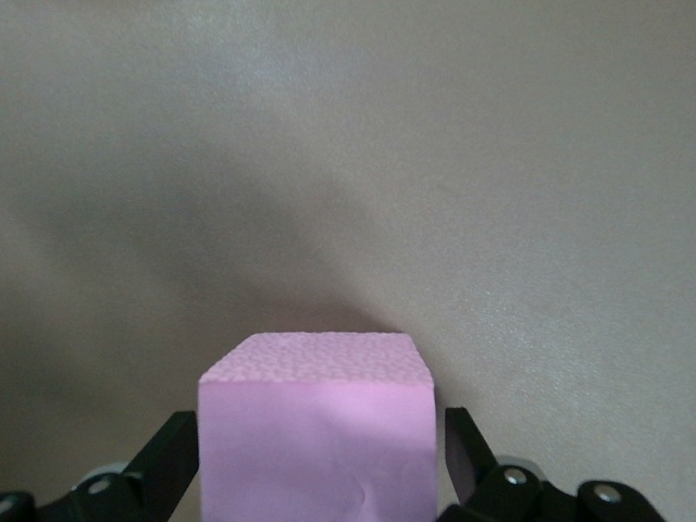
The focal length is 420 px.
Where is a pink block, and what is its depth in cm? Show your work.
Location: (318, 421)
Opposite edges: (199, 427), (435, 427)
Size in the image = 435 - 199 = 236 px
True size ≈ 6.0 cm
Depth = focal length · true size / size in the image = 420 · 6.0 / 236 = 10.7 cm
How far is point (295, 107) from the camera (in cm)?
16.1
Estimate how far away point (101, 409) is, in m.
0.164
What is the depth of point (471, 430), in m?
0.131
